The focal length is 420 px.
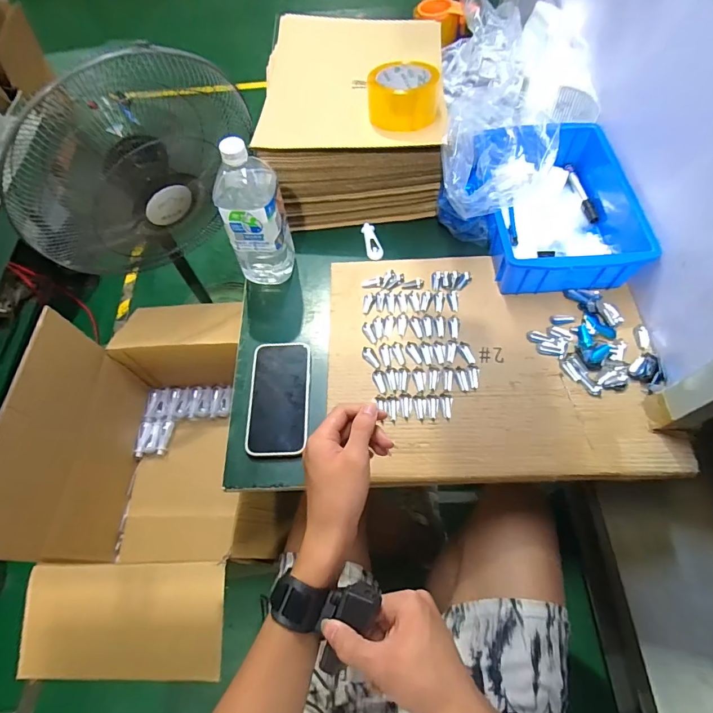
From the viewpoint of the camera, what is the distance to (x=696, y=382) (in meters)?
0.471

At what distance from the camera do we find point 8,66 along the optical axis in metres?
1.494

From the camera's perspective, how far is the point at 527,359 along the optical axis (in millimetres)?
591

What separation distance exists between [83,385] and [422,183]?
27.30 inches

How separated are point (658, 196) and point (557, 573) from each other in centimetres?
52.7

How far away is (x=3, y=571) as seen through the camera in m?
1.170

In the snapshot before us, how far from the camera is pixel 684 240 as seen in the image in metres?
0.531

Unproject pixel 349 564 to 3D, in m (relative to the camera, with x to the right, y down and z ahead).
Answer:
(-0.010, 0.296, 0.594)

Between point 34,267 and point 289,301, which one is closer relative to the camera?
point 289,301

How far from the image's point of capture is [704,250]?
0.505 m

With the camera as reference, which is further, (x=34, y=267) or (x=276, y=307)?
(x=34, y=267)

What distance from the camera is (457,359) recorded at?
59.4cm

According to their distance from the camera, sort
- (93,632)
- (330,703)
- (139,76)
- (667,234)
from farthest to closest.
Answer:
(139,76) → (93,632) → (667,234) → (330,703)

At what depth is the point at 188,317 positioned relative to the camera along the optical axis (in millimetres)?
902

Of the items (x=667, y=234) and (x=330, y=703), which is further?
(x=667, y=234)

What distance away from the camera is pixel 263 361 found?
61.2 cm

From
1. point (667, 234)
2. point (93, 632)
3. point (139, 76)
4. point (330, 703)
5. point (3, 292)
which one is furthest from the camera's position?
point (3, 292)

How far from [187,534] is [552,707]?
736 mm

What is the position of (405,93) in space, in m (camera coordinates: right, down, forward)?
(0.070, -0.376, 0.599)

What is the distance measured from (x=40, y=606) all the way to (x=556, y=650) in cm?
73.9

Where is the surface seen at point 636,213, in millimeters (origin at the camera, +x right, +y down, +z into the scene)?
(403, -205, 602)

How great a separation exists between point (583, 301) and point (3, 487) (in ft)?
2.931

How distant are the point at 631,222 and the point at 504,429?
36.8 cm
